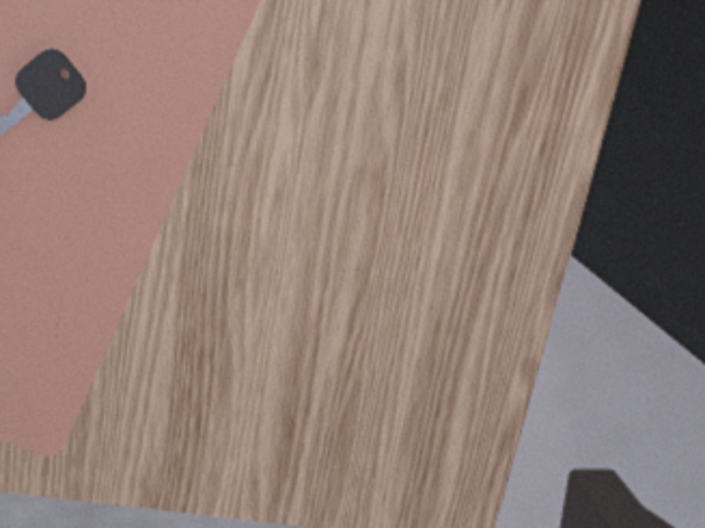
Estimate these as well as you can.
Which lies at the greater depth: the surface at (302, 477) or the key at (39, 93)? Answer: The surface at (302, 477)
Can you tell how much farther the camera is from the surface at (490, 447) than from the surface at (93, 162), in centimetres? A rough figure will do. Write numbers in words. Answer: Six centimetres
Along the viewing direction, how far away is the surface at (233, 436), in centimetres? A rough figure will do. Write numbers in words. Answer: Thirty-nine centimetres
